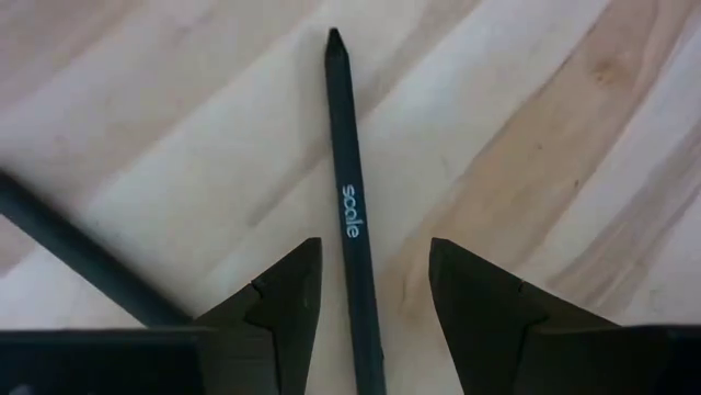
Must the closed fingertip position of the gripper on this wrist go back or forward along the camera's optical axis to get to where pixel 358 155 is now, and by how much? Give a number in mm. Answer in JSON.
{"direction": "forward", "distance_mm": 21}

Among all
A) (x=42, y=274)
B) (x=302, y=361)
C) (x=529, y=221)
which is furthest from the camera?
(x=529, y=221)

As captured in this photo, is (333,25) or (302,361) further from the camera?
(333,25)

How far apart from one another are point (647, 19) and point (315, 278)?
20.4 centimetres

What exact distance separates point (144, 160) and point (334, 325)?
0.088 meters

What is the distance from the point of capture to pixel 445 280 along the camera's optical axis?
0.306 feet

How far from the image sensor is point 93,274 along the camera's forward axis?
0.110 meters

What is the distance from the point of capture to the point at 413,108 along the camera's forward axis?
0.143 metres

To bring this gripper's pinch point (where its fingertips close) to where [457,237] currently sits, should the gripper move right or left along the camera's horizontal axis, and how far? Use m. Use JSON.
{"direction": "right", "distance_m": 0.031}

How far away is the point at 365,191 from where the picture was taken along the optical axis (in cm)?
13.4

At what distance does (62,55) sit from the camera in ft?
0.414

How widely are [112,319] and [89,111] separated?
0.072 meters

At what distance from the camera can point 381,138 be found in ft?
0.456

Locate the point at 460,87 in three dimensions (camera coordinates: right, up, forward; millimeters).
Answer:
(47, 45, 148)

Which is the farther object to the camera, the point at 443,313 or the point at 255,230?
the point at 255,230

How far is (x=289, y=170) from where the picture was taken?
0.131m

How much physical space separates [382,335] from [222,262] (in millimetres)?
61

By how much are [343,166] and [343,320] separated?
0.055 m

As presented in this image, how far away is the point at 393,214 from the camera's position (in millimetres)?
134

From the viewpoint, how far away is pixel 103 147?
0.403 feet

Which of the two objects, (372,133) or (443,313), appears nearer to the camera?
(443,313)

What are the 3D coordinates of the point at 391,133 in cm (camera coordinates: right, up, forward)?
(1.7, 2.4, 14.0)

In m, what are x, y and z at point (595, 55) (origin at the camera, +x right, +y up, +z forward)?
(0.114, 0.064, 0.162)

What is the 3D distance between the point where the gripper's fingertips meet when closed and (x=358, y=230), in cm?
1.7

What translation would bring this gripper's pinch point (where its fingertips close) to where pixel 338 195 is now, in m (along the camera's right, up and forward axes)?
(-0.014, 0.018, 0.018)

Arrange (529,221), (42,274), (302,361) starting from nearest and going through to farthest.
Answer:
(302,361) < (42,274) < (529,221)
